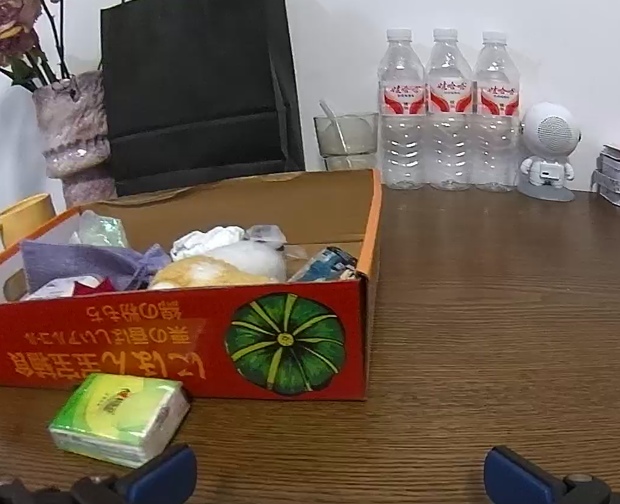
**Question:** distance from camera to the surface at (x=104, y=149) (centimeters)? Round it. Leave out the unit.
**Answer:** 61

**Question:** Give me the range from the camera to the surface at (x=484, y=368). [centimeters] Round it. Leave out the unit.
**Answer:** 23

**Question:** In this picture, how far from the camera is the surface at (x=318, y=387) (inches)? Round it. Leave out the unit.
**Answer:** 8

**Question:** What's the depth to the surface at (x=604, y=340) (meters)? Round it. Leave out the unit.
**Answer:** 0.24

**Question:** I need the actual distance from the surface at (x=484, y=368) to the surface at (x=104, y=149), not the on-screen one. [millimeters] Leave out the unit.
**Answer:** 600

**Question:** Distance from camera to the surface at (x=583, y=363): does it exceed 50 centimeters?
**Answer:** No

